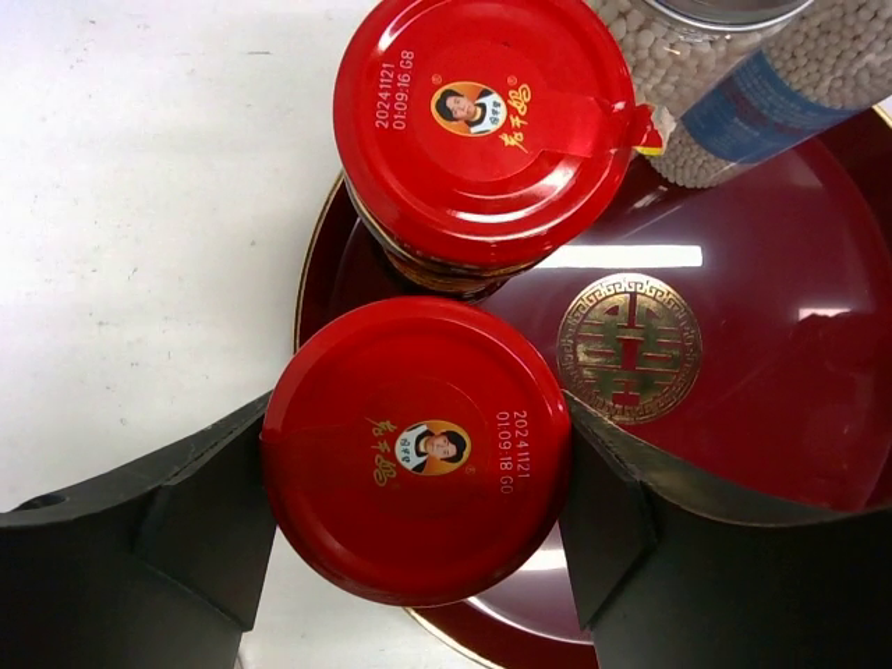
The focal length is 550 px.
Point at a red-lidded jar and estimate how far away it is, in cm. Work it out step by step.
Location: (416, 435)
Opposite edges: (416, 297), (416, 605)
Size in the image = 605 − 297 = 308 px
True size ≈ 6.5 cm
Distance from the camera = focal length × true size ÷ size in the image = 550 × 6.5 ÷ 308 = 11.6 cm
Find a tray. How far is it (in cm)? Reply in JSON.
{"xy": [735, 243], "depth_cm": 26.0}
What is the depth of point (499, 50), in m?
0.115
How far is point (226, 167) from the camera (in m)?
0.248
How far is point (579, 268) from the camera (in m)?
0.255
